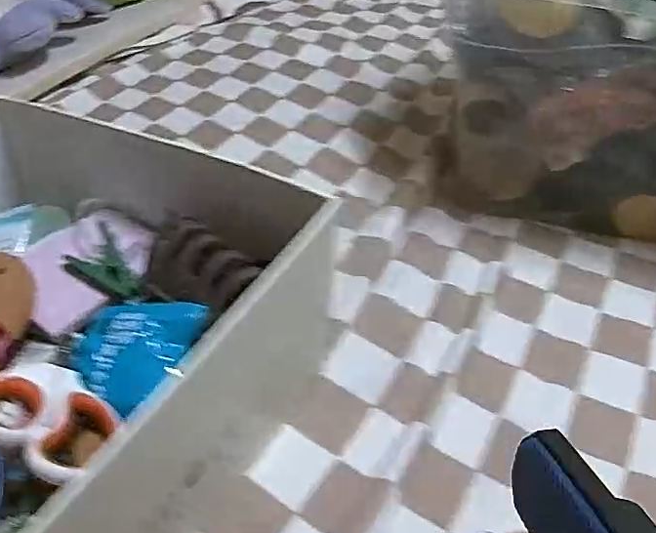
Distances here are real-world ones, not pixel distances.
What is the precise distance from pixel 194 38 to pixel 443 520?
0.626m

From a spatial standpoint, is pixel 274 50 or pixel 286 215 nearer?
pixel 286 215

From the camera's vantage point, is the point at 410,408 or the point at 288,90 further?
the point at 288,90

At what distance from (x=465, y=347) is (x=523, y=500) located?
0.249 meters

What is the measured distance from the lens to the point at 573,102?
0.381 m

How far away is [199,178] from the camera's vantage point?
308 millimetres

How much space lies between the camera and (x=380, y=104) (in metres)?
0.577

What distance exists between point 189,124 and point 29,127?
21.0 cm

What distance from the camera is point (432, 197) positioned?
475 millimetres

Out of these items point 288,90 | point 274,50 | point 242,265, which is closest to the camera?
point 242,265

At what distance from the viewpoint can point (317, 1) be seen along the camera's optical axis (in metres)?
0.784

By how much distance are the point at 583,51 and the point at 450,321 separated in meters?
0.197

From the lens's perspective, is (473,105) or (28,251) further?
(473,105)

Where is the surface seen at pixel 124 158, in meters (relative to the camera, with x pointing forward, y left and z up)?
(0.327, 0.115, 0.062)

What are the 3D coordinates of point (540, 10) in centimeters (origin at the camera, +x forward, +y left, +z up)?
(34.5, -13.9, 16.1)

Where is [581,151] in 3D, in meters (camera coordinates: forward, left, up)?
(0.407, -0.186, 0.082)

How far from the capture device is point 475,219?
1.499ft

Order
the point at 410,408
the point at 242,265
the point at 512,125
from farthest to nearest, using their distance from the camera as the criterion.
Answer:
the point at 512,125
the point at 410,408
the point at 242,265

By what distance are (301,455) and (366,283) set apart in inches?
5.36

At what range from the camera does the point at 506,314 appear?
0.379 metres

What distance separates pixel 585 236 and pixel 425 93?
0.240 meters

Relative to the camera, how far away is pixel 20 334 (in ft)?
0.885

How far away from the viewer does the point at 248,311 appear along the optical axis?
0.221 m
